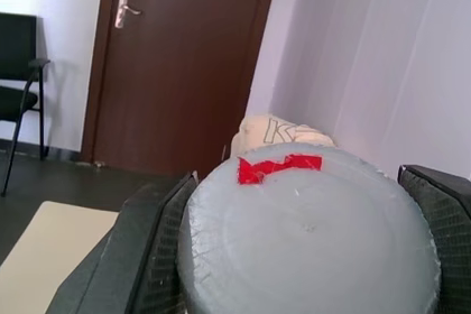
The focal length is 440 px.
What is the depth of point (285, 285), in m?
0.07
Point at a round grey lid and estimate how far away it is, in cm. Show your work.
Position in the image: (308, 267)
Opposite edges: (178, 269), (439, 269)
Apparent size = 439 − 178 = 261 px
Real size ≈ 4.5 cm
Depth = focal length × real size / apparent size = 440 × 4.5 / 261 = 7.6 cm
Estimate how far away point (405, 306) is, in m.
0.07
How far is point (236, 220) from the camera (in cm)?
8.0
